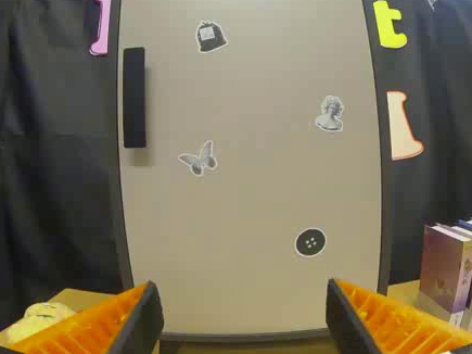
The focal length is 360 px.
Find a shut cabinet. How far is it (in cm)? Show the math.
Position in the image: (250, 112)
Edges: (111, 138), (389, 117)
Size in the image = √((389 − 111)² + (138 − 117)²) = 279 px
Real size ≈ 36.0 cm
Distance from the camera = focal length × real size ÷ size in the image = 360 × 36.0 ÷ 279 = 46.5 cm
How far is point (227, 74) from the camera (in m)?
0.437
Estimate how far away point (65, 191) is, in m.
1.027
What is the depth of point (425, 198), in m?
1.270
